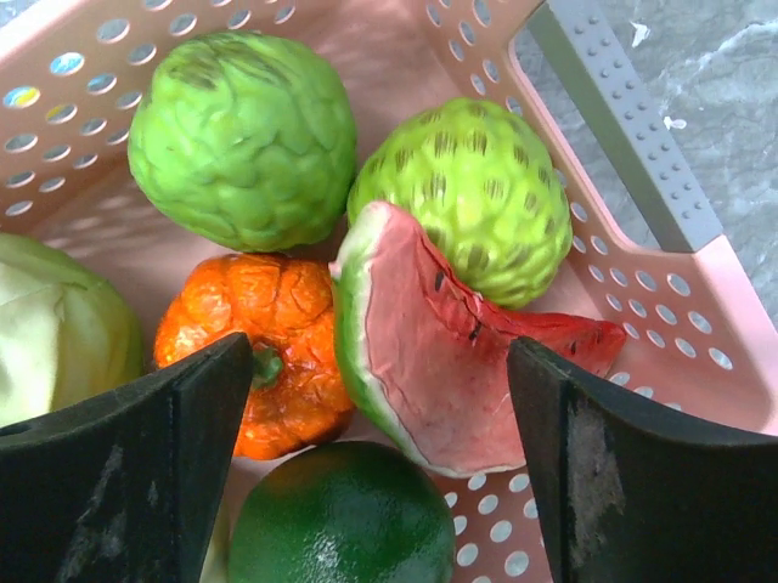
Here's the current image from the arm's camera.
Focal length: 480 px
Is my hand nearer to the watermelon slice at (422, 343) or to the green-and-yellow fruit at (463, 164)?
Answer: The watermelon slice.
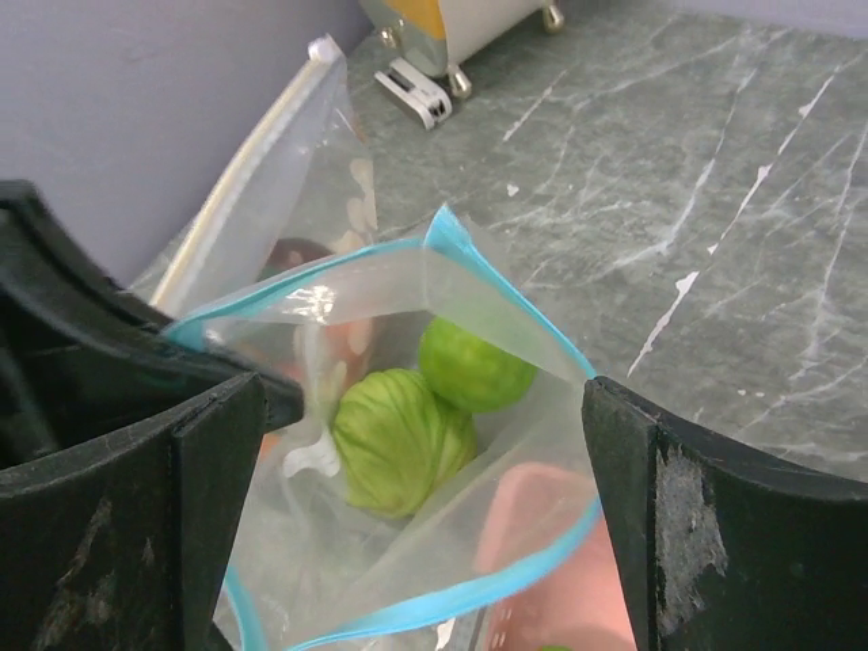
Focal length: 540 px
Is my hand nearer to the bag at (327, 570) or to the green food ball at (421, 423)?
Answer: The green food ball.
